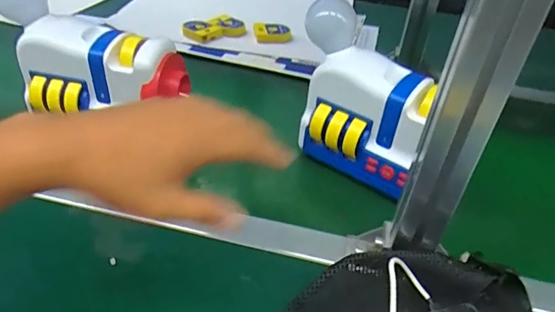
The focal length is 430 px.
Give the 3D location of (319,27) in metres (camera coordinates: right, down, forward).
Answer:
(0.049, -0.153, 0.512)

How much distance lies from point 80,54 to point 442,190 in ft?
1.390

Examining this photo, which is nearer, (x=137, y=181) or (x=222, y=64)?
(x=137, y=181)

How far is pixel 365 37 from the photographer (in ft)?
3.007

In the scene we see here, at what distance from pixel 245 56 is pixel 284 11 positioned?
1.426 ft

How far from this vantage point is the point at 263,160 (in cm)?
32.3

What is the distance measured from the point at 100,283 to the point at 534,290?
1.412 ft

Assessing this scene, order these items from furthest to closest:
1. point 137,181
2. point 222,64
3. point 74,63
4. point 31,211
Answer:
point 222,64 > point 74,63 > point 31,211 > point 137,181

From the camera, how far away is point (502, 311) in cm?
39.6

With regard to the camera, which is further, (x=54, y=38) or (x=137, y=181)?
(x=54, y=38)

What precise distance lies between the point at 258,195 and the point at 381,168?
0.245 m

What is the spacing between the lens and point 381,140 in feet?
1.655

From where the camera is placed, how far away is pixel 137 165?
0.276 meters

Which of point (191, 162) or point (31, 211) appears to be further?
point (31, 211)

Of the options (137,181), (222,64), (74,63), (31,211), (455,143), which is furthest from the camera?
(222,64)

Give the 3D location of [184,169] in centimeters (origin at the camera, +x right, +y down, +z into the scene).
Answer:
(-6.3, 0.9, 29.1)

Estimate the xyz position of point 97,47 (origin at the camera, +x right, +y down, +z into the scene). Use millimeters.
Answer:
(-213, -129, 511)

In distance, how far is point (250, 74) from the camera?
2.363ft

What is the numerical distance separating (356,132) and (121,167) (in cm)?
30.7

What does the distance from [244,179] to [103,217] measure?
269 millimetres

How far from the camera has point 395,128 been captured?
0.487 metres

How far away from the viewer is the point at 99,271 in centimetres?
42.7

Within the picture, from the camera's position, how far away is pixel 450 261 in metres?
0.408
